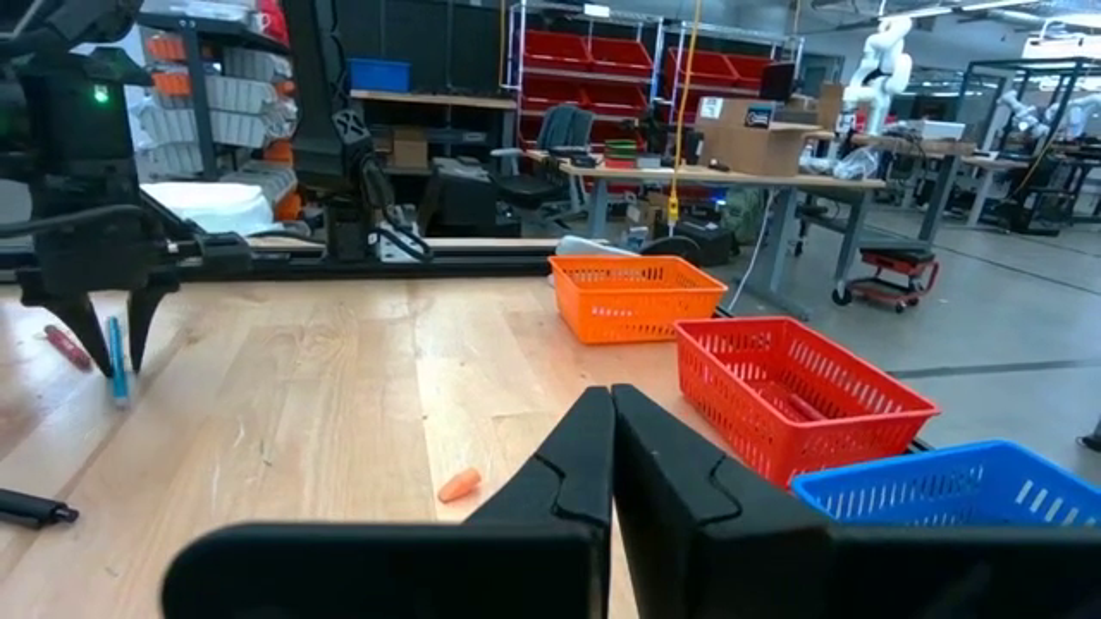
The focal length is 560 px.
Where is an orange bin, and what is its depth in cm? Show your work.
Position in the image: (628, 294)
Opposite edges: (556, 300), (719, 300)
Size in the image = 719 − 556 = 163 px
Physical size ≈ 15.6 cm
Depth = focal length × physical size / size in the image = 560 × 15.6 / 163 = 53.6 cm
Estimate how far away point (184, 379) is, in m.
0.409
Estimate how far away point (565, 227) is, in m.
3.686
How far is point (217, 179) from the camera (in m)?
2.382
